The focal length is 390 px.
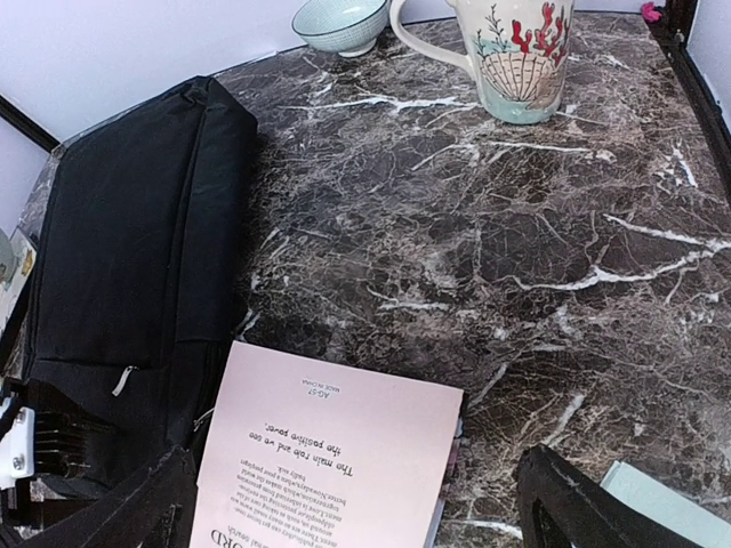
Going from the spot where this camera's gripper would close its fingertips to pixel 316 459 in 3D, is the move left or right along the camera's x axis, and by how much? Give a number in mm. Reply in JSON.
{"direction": "left", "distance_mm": 22}

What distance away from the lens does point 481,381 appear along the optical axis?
0.755ft

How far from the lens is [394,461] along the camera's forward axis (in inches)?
7.34

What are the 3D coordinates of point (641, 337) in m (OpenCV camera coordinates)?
(0.182, 0.040, 0.201)

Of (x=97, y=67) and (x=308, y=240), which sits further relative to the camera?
(x=97, y=67)

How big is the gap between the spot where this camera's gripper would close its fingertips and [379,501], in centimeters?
10.9

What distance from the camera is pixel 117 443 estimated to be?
256mm

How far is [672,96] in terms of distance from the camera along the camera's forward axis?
0.249 metres

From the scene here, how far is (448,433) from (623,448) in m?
0.117

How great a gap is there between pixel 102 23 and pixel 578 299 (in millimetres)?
701

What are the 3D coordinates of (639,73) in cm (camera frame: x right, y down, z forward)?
(26.9, -19.0, 26.9)

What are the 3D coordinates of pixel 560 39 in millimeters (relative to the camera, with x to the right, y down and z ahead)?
(140, -160, 208)

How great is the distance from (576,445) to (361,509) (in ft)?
0.430

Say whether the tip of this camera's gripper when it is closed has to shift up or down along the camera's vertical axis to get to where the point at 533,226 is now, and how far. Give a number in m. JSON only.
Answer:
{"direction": "up", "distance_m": 0.086}

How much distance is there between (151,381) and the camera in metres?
0.264

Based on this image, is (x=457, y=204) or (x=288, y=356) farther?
(x=457, y=204)

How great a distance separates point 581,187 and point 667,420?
174 mm

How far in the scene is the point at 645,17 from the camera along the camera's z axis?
0.298 m

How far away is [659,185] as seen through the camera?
23.0 cm

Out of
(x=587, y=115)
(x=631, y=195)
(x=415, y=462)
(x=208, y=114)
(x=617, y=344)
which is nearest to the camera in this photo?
(x=415, y=462)

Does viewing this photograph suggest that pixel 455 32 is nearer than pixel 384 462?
No

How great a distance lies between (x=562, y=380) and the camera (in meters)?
0.212

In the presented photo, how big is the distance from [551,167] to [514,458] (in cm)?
21.0

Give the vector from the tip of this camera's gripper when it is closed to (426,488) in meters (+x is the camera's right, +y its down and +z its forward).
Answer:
(0.036, 0.055, 0.081)

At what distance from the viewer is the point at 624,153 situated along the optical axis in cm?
24.9

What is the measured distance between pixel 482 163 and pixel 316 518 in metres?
0.273

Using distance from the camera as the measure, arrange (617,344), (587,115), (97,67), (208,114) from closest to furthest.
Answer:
1. (617,344)
2. (587,115)
3. (208,114)
4. (97,67)
